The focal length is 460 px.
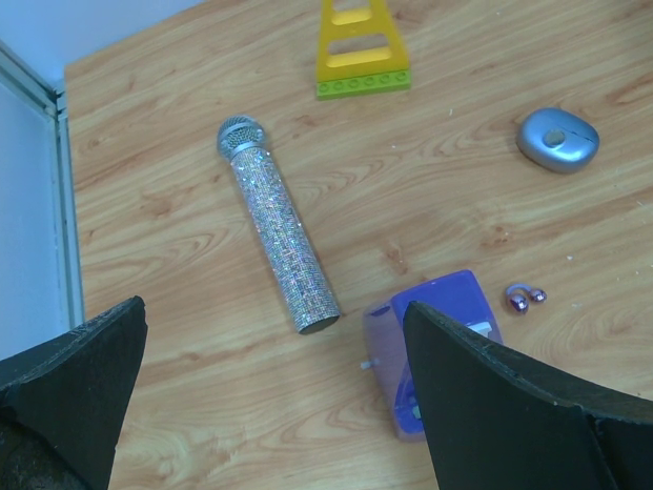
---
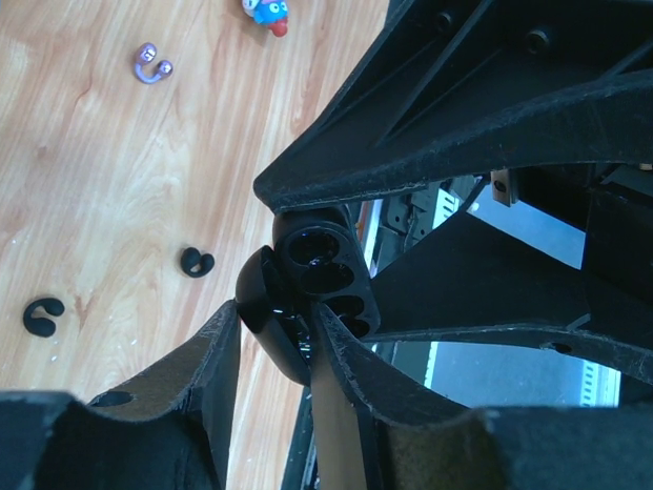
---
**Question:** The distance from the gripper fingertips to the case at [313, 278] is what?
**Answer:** About 21 mm.

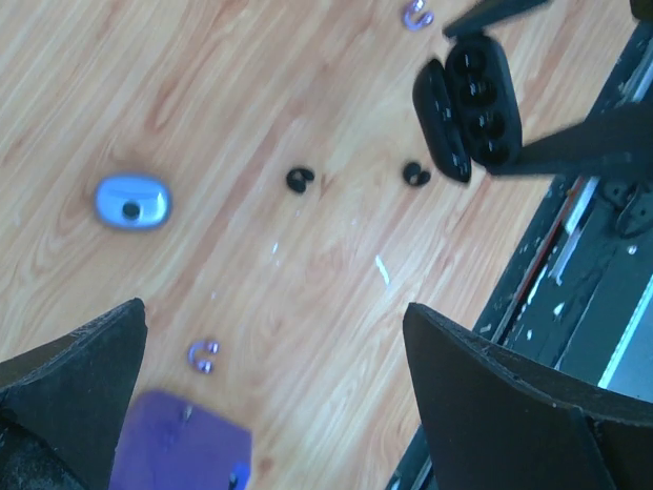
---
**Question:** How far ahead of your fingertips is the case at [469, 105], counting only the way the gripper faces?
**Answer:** I'd say 111 mm.

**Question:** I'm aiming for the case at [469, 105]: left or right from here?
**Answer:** My answer: right.

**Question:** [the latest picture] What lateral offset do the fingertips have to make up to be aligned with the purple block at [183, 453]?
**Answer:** 66 mm left to line up with the purple block at [183, 453].

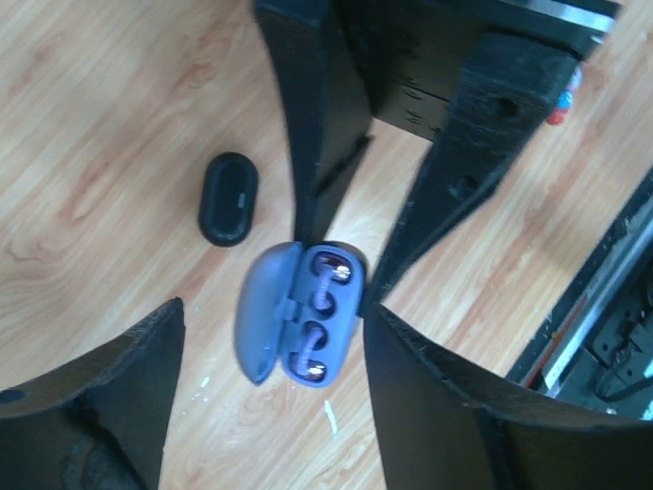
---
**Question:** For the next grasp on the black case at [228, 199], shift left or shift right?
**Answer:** I'd say left.

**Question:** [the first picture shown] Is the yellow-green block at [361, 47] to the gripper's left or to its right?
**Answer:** I'd say right.

